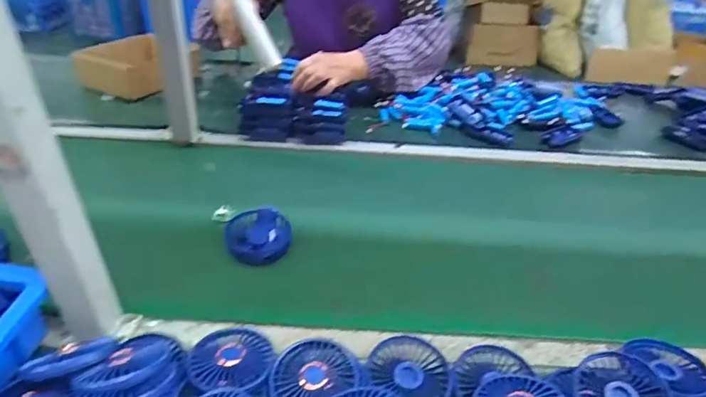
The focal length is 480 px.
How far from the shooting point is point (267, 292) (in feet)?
2.453

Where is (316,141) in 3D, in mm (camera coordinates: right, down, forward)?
(-66, -102, 866)

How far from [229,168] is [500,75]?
61.8cm

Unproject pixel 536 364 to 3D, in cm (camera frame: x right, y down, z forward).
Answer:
(19.9, 18.0, 52.2)

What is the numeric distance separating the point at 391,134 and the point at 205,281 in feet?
1.407

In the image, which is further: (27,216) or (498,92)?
(498,92)

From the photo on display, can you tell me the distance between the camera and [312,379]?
476 mm

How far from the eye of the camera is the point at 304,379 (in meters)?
0.477

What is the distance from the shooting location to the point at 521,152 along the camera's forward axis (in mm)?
885

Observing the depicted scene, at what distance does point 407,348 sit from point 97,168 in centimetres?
54.2

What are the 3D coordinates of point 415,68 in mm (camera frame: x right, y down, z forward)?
(124, -260, 964)

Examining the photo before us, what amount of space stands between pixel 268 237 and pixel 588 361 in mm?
405

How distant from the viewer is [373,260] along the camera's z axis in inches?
32.64

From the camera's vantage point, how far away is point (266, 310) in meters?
0.749

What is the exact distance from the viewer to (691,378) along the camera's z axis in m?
0.486

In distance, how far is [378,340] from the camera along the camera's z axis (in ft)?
1.751

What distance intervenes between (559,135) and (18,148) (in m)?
0.882

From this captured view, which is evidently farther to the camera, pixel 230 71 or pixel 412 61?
pixel 230 71

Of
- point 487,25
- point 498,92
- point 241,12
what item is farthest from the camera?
point 487,25

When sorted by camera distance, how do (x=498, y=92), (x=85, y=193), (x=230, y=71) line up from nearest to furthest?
(x=85, y=193) < (x=498, y=92) < (x=230, y=71)

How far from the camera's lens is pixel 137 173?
0.733 meters

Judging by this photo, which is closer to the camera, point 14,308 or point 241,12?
point 14,308

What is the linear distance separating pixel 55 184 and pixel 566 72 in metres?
2.748
